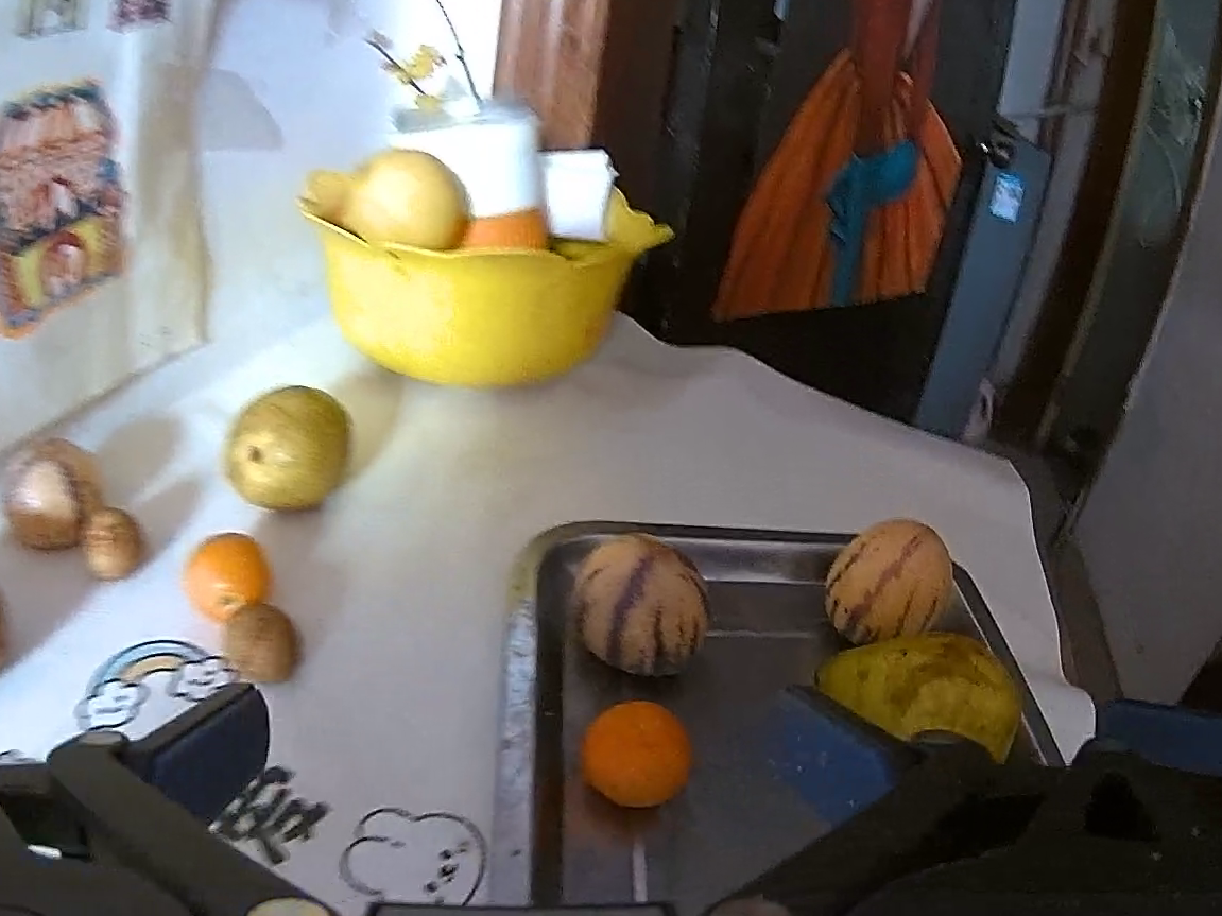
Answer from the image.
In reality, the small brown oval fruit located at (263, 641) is 1.1 inches wide.
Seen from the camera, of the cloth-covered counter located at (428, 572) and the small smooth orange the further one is the cloth-covered counter.
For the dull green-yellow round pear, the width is 2.1 inches.
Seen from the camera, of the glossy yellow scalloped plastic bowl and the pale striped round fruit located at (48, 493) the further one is the glossy yellow scalloped plastic bowl.
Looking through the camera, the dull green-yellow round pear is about 12.1 inches away.
